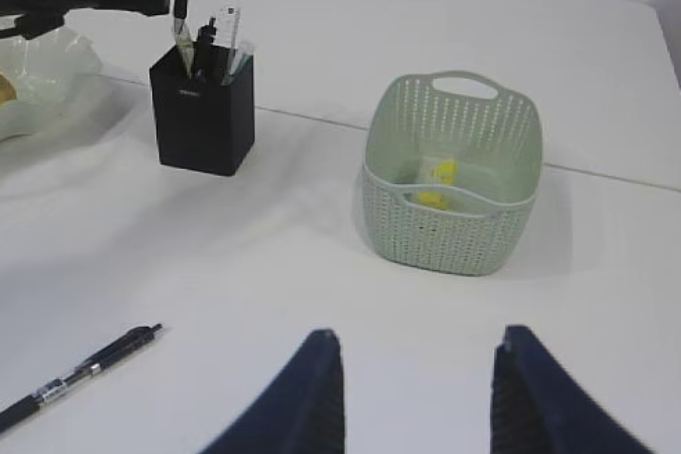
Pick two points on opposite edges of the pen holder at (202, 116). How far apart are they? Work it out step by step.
Physical size ≈ 9.4 cm
Edge pixels: (154, 111), (253, 111)
Size in pixels = 253 - 154 = 99 px
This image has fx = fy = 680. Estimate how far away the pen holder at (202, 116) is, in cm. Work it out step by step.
Distance from the camera = focal length × physical size / size in pixels = 680 × 9.4 / 99 = 64.6 cm
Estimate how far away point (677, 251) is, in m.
0.667
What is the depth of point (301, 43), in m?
0.927
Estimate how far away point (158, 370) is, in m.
0.484
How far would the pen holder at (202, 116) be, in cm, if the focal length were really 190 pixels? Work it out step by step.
Distance from the camera = focal length × physical size / size in pixels = 190 × 9.4 / 99 = 18.0 cm
